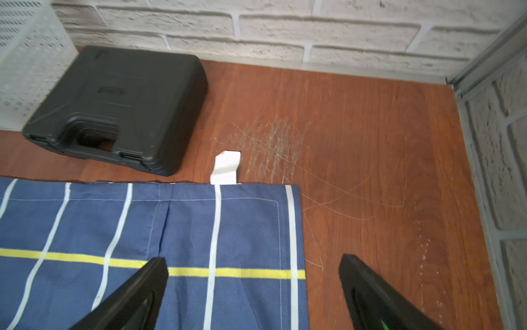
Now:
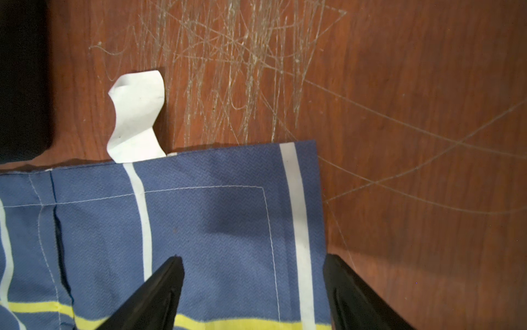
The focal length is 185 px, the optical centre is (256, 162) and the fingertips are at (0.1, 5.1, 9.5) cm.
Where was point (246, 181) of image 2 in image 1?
[270, 198]
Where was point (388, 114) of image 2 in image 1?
[324, 180]
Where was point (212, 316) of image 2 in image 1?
[245, 266]
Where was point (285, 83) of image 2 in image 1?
[288, 164]
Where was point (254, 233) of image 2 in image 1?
[272, 221]
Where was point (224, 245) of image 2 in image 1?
[257, 226]
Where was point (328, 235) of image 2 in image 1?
[303, 225]
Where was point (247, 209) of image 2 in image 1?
[269, 210]
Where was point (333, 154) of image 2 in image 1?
[305, 191]
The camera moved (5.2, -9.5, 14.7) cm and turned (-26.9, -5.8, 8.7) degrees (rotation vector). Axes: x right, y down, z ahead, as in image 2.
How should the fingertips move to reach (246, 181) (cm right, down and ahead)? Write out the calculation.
Match in image 1: (270, 198)
Lens distortion: small
With the camera's turn undone = (270, 198) rotated by (26.9, 5.8, -8.7) degrees = (289, 105)
Shift in y = 105 − 181 = -76 px
Pixels from centre = 105 − 162 = -57 px
Depth = (focal length × move down − pixels from centre × move ahead) ÷ shift = (185 × (-9.5) − (-57) × 14.7) ÷ (-76) = (-1757.5 − (-837.9)) ÷ (-76) = -919.6 ÷ (-76) = 12.1 cm
Right of the camera = (x − centre x) × depth ÷ focal length = (246 − 256) × 12.1 ÷ 185 = -0.7 cm
Down from the camera = (y − centre y) × depth ÷ focal length = (181 − 162) × 12.1 ÷ 185 = 1.2 cm
From the fingertips = (right, down, depth) − fingertips = (-0.7, 1.2, 12.1) − (0.1, 5.1, 9.5) = (-0.8, -3.9, 2.6) cm
If I closed now, would that point be between the fingertips? no
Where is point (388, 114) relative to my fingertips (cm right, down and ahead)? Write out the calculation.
Match in image 1: (324, 180)
Lens distortion: small
With the camera's turn undone = (324, 180) rotated by (26.9, 5.8, -8.7) degrees = (348, 75)
Shift in x = 348 − 388 = -40 px
Pixels from centre = 348 − 256 = 92 px
Depth = (focal length × move right − pixels from centre × move ahead) ÷ shift = (185 × 5.2 − 92 × 14.7) ÷ (-40) = (962 − 1352.4) ÷ (-40) = -390.4 ÷ (-40) = 9.8 cm
Right of the camera = (x − centre x) × depth ÷ focal length = (388 − 256) × 9.8 ÷ 185 = 7.0 cm
Down from the camera = (y − centre y) × depth ÷ focal length = (114 − 162) × 9.8 ÷ 185 = -2.5 cm
From the fingertips = (right, down, depth) − fingertips = (7.0, -2.5, 9.8) − (0.1, 5.1, 9.5) = (6.9, -7.6, 0.3) cm
If I closed now, would that point be between the fingertips? no
